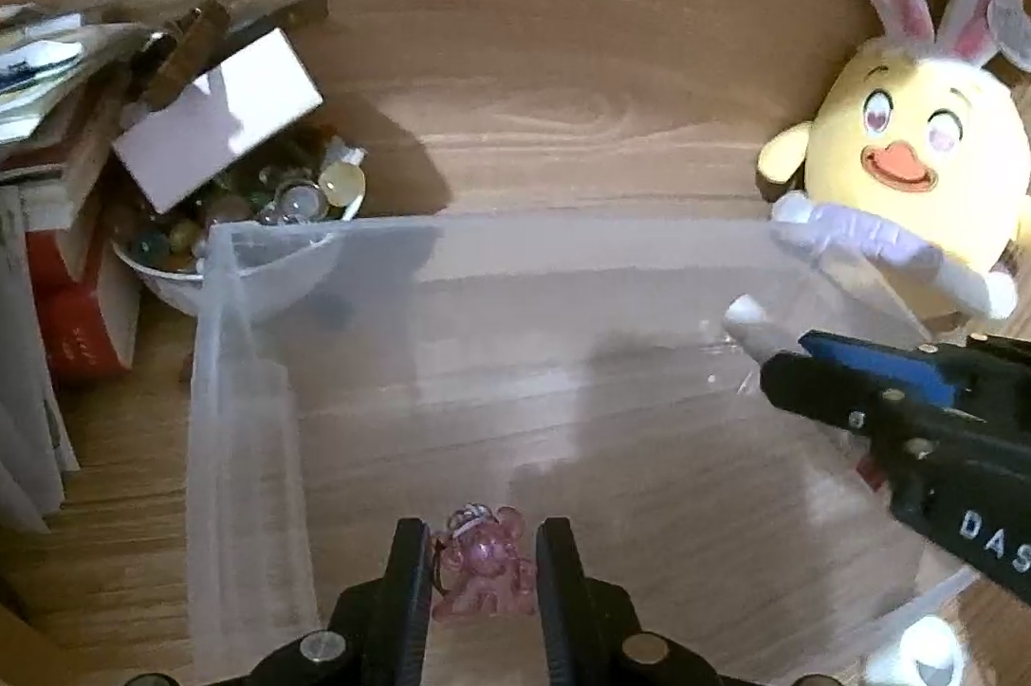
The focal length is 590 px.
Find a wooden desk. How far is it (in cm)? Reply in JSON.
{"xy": [581, 92], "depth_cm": 29.0}
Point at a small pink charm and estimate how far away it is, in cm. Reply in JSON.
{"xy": [484, 577], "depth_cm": 11.0}
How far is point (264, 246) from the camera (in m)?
0.166
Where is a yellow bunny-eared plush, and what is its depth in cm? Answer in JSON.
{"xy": [912, 167], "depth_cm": 24.3}
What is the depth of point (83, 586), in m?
0.156
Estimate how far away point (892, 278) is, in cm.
26.8
